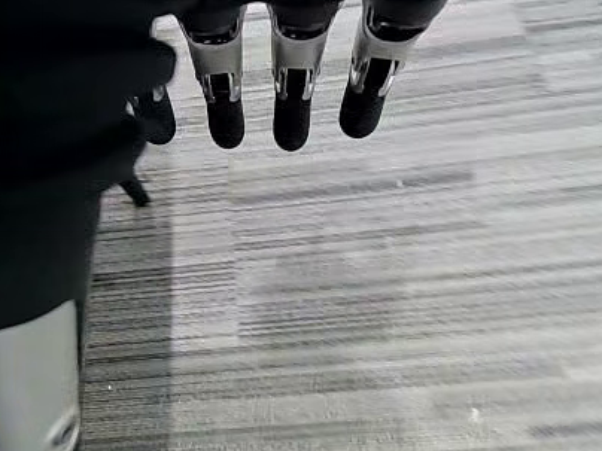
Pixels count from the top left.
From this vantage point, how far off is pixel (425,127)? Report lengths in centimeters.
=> 68.2
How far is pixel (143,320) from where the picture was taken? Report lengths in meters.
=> 0.584
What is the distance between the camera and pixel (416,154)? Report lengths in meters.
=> 0.667
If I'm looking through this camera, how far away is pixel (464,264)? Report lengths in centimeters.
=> 61.0
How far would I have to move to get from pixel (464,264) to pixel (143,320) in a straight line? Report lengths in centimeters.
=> 41.3
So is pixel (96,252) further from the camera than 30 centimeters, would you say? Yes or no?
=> yes
